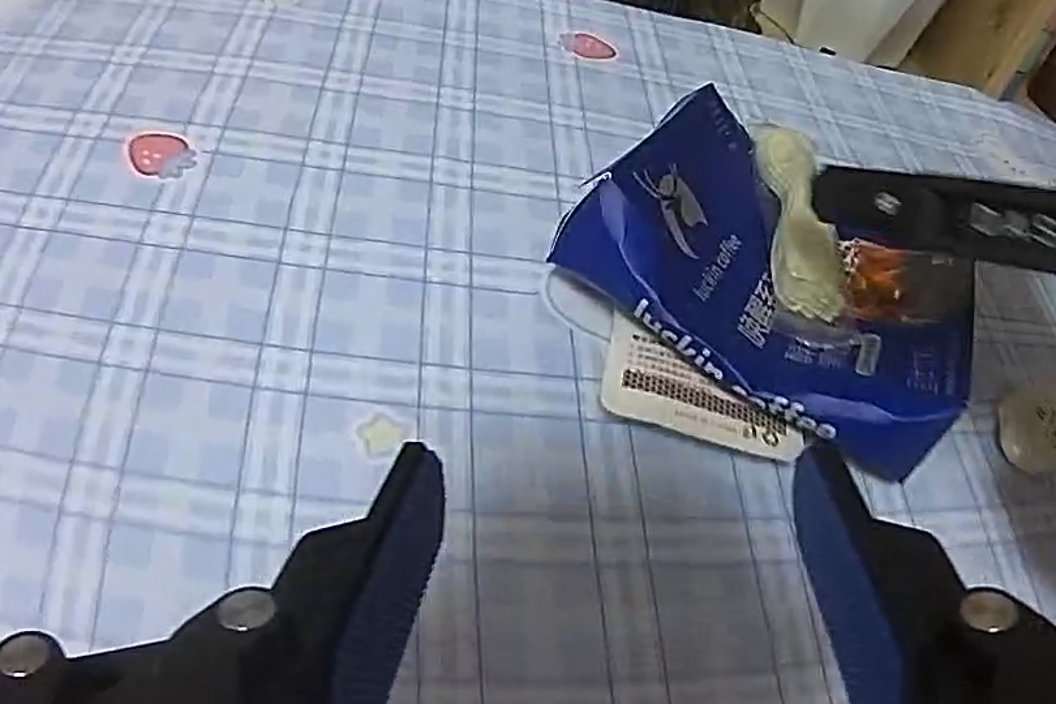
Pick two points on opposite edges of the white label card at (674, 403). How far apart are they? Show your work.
Physical span ≈ 6.0 cm
Endpoints: (604, 356), (759, 459)
Apparent span = √((759 - 604)² + (459 - 356)²) = 186 px
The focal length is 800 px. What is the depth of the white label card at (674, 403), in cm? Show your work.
Depth = focal length · physical span / apparent span = 800 · 6.0 / 186 = 25.8 cm
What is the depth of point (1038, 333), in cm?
36.7
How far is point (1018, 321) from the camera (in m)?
0.368
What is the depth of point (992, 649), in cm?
6.9
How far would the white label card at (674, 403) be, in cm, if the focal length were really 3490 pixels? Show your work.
Depth = focal length · physical span / apparent span = 3490 · 6.0 / 186 = 112.6 cm
